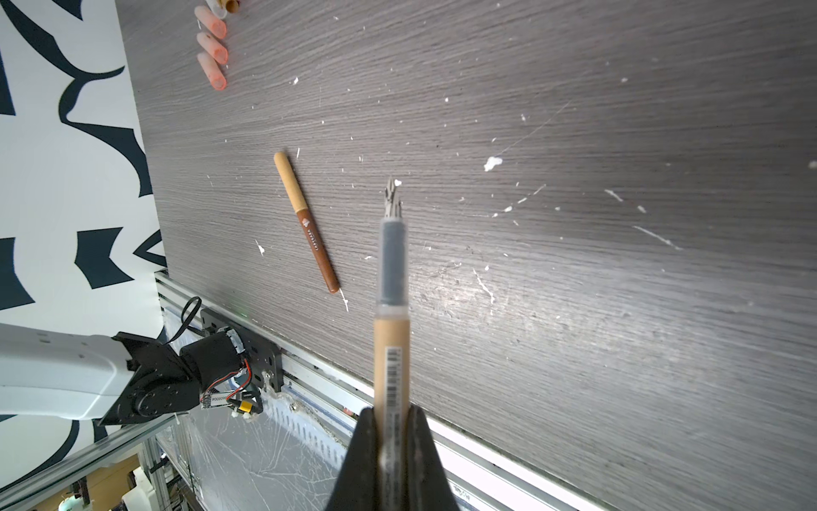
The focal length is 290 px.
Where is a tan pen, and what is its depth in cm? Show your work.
Position in the image: (282, 162)
Opposite edges: (277, 153), (337, 291)
Size in the image = sqrt((337 - 277)**2 + (291 - 153)**2) = 150 px
True size ~ 13.6 cm
Depth = focal length * true size / size in the image = 290 * 13.6 / 150 = 26.3 cm
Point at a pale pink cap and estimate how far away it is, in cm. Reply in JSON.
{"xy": [217, 78], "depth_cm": 31.0}
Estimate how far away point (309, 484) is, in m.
0.388
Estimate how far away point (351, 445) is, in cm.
7.1
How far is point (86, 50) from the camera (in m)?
0.459
